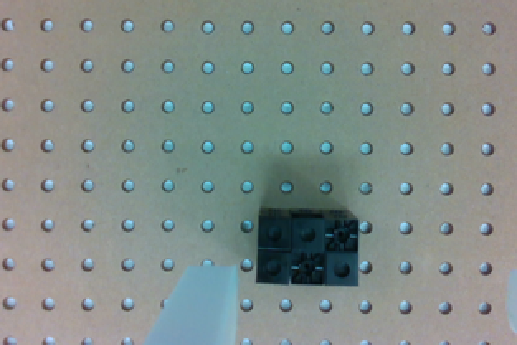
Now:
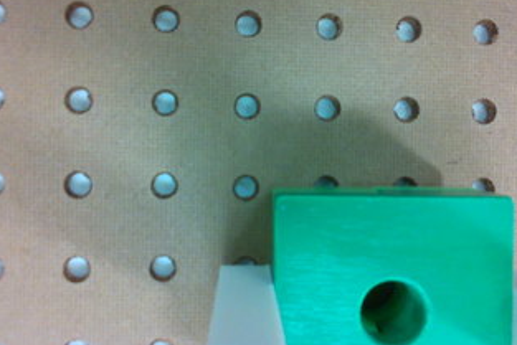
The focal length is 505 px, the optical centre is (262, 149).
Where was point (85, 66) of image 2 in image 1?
[447, 331]
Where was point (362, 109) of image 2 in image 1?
out of view
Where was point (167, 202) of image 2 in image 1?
out of view
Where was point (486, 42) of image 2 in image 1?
out of view
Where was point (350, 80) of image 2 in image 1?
out of view
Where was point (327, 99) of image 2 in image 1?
out of view
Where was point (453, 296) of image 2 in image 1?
out of view
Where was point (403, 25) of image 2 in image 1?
out of view
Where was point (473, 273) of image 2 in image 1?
out of view
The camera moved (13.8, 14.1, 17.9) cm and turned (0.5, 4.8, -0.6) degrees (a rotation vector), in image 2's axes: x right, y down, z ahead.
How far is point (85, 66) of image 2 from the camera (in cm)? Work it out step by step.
Same point in image 1: (447, 331)
Lens distortion: small
Without the rotation = (447, 331) rotated by (-0.5, -4.8, 0.6) degrees = (399, 333)
Parallax in x = 399 - 85 = 314 px
Pixels from centre = 399 - 262 = 137 px
Depth = (focal length * move right - pixels from centre * move ahead) / parallax = (505 * 13.8 - 137 * 17.9) / 314 = (6969 - 2452.3) / 314 = 4516.7 / 314 = 14.4 cm
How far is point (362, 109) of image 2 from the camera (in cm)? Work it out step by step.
Same point in image 1: out of view, so can't triangulate
Estimated depth: about 15.4 cm
